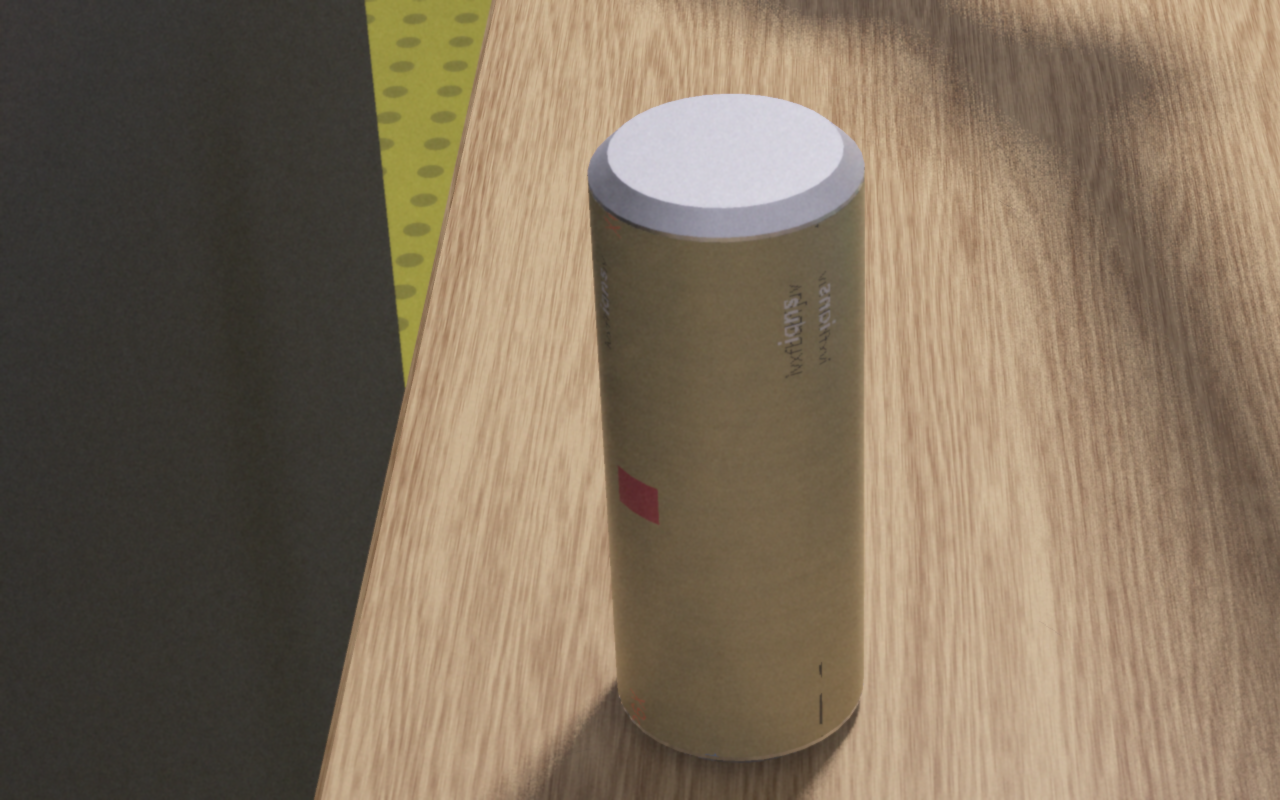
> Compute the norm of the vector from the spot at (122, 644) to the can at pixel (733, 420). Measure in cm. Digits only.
43.0
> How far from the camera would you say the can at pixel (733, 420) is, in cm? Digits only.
55.1
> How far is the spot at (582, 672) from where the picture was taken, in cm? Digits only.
63.1
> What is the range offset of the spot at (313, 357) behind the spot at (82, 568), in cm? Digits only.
39.0
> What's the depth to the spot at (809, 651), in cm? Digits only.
58.7
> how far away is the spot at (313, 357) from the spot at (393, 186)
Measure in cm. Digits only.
90.5
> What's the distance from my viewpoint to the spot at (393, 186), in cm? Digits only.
216.6
